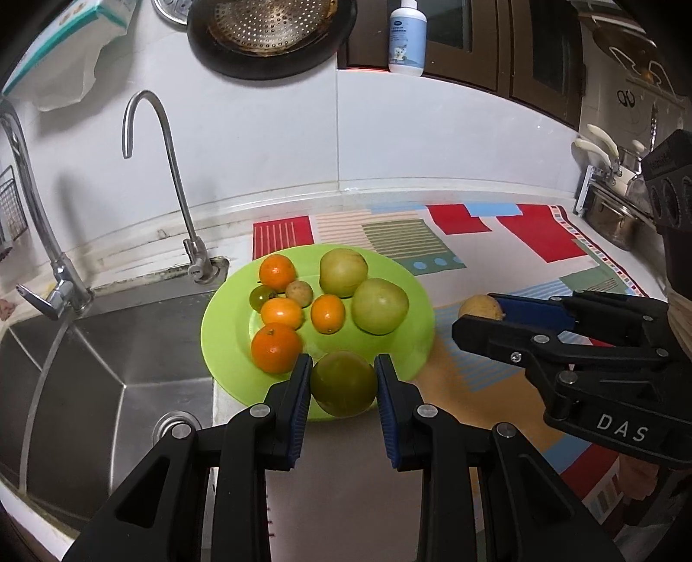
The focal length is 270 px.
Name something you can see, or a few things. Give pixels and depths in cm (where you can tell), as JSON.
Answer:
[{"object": "green fruit", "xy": [344, 382], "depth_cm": 10.1}, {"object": "sink", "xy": [86, 346]}, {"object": "green plate", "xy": [225, 328], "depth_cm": 22.9}]

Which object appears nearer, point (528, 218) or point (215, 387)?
point (215, 387)

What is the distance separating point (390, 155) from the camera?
1.287 ft

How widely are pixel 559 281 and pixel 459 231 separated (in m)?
0.187

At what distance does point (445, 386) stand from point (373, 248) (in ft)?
0.703

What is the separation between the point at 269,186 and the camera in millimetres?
382

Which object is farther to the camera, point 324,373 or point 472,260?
point 472,260

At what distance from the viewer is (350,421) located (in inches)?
7.02

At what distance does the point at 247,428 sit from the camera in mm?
68

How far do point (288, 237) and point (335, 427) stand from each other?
0.277 metres

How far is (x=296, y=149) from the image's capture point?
353 mm

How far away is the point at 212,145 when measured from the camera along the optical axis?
1.024 ft

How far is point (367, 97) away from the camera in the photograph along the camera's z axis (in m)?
0.318

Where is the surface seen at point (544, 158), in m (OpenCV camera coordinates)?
(0.485, -0.326, 0.438)

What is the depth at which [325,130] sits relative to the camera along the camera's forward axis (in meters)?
0.343

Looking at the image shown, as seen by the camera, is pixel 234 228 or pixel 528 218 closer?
pixel 234 228

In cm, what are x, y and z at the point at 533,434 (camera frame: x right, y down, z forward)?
(15.7, 11.6, 15.4)

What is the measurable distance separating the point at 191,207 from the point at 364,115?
12.18 inches
